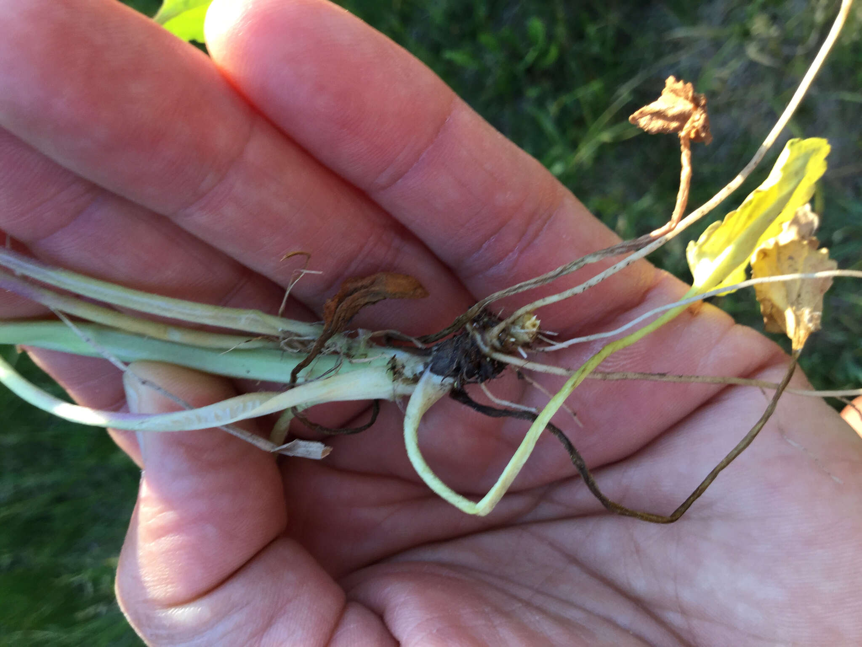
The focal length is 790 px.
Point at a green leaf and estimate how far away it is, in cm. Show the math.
Pixel: (758, 217)
Edge pixels: (694, 289), (825, 140)
Size in pixels = sqrt((825 - 694)^2 + (289 - 140)^2) = 198 px
Actual size: about 2.8 cm
Depth = focal length * actual size / size in pixels = 790 * 2.8 / 198 = 11.2 cm
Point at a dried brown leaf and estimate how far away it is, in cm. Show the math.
Pixel: (798, 292)
Edge pixels: (793, 348), (796, 209)
Size in pixels = sqrt((796 - 793)^2 + (348 - 209)^2) = 139 px
Actual size: about 2.0 cm
Depth = focal length * actual size / size in pixels = 790 * 2.0 / 139 = 11.4 cm
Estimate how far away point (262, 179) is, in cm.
11.1
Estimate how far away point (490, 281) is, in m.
0.124
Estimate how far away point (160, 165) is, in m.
0.105
